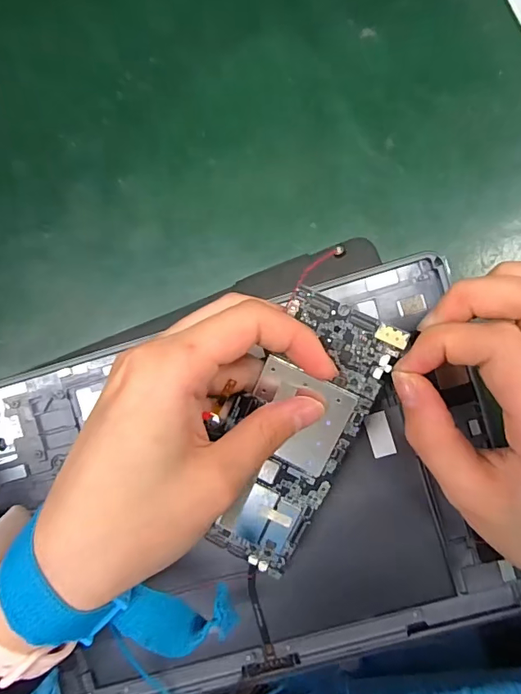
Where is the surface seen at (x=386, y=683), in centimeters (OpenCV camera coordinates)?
(8.4, 22.5, 30.6)

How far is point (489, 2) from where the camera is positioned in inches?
9.48

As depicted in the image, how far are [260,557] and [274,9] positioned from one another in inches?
11.15

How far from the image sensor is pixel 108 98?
0.846ft

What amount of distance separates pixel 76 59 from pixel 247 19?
3.89 inches

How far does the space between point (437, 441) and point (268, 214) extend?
14.8 cm

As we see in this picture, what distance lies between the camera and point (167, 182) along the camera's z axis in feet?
0.834

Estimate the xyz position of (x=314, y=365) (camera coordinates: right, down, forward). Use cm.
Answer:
(2.0, 0.7, 16.8)

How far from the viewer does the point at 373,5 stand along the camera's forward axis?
0.809ft

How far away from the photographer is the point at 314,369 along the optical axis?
0.169 m

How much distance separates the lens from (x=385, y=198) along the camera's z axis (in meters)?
0.245

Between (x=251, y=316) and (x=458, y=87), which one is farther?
(x=458, y=87)

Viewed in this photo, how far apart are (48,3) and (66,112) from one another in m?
0.063

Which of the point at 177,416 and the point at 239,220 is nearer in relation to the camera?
the point at 177,416

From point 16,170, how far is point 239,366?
18.3cm

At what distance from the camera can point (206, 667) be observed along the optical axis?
221 mm

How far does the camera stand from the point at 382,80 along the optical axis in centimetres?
24.5

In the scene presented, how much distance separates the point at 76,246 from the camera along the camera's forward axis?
258 millimetres

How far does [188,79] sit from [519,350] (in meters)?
0.222

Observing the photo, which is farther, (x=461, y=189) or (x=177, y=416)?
(x=461, y=189)

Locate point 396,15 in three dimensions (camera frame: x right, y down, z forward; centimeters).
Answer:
(7.3, -17.7, 24.5)
